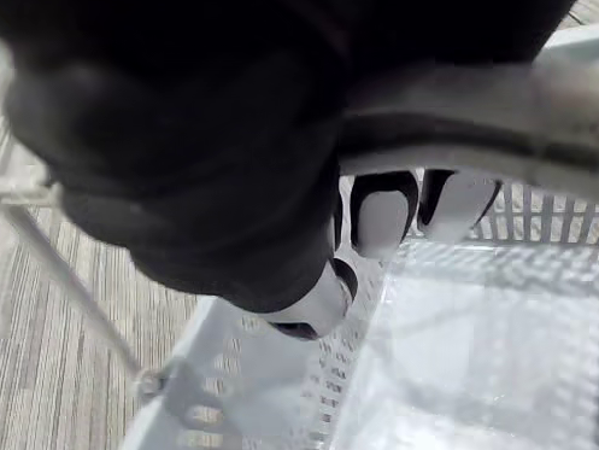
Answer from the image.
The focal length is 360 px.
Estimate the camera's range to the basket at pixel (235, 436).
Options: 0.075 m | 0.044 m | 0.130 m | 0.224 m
0.224 m
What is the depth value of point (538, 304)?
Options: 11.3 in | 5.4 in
11.3 in
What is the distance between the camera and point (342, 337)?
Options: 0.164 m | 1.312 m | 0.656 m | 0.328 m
0.328 m
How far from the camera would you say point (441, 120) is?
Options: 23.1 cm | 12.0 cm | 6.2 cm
6.2 cm
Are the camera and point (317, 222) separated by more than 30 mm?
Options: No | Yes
Yes
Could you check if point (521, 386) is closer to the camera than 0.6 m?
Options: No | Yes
Yes
